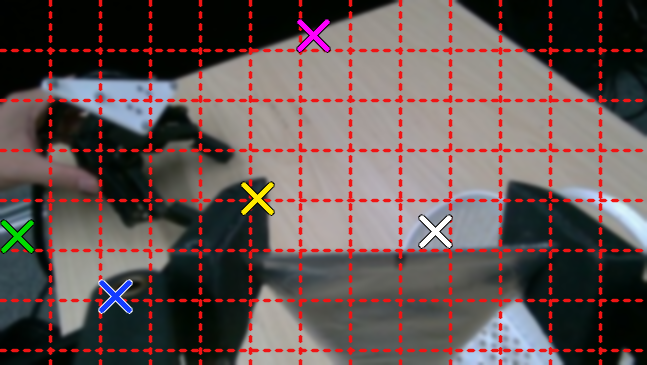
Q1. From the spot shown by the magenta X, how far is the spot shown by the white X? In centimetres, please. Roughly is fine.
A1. 38 cm

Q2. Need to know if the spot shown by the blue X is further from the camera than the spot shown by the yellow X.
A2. No

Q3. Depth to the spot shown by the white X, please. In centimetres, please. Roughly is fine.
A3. 29 cm

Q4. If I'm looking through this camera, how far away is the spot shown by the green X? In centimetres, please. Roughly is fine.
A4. 119 cm

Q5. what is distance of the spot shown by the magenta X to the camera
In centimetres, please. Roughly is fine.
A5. 57 cm

